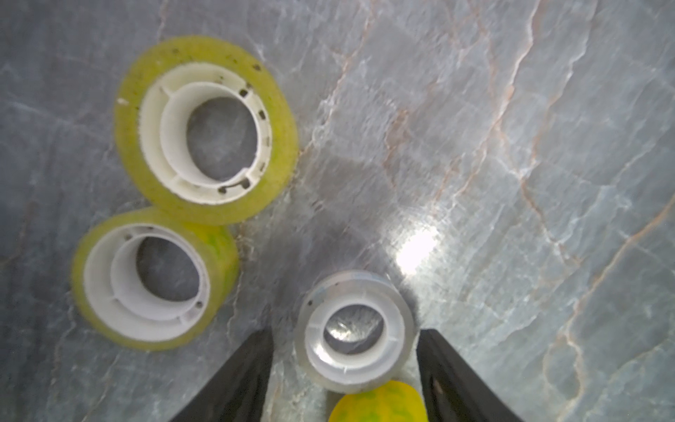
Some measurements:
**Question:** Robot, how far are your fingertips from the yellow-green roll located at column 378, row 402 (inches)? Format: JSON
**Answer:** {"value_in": 1.1}

